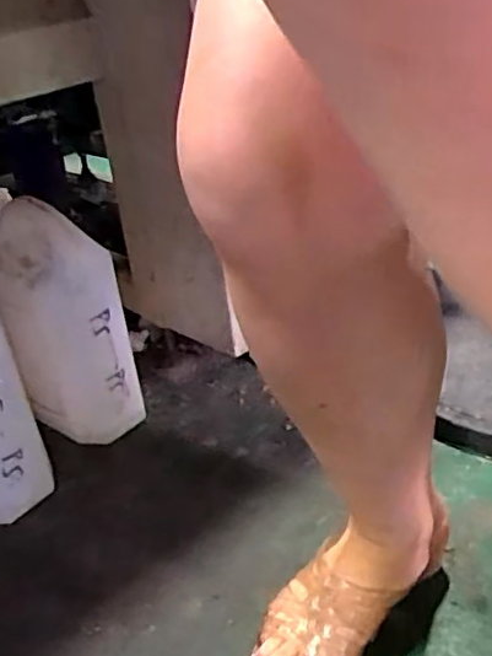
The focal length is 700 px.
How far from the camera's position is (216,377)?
1013mm

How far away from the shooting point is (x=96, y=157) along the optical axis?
1985 millimetres

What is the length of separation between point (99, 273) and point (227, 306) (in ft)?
0.502

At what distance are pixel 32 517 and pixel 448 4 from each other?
74.9cm

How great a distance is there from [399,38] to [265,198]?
5.42 inches

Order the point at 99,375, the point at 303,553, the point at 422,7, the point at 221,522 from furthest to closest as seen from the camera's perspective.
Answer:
the point at 99,375
the point at 221,522
the point at 303,553
the point at 422,7

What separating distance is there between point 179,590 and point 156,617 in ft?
0.118

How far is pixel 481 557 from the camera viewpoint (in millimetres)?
647

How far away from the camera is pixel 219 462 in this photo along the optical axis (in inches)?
33.93

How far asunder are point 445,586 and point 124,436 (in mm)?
439

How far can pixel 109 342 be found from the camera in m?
0.825

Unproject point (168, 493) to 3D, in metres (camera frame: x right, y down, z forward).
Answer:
(-0.093, 0.199, 0.830)

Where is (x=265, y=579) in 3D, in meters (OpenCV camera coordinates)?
(0.019, 0.243, 0.666)

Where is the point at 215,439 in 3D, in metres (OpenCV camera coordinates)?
(-0.040, 0.144, 0.897)

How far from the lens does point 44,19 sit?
0.745 metres

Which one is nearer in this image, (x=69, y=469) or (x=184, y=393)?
(x=69, y=469)

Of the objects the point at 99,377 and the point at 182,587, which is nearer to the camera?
the point at 182,587

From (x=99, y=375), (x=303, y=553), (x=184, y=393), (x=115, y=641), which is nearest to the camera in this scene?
(x=115, y=641)

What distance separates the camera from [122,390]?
2.843 ft

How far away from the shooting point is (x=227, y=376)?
39.41 inches

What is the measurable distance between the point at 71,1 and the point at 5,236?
0.261m

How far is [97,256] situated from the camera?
803 millimetres
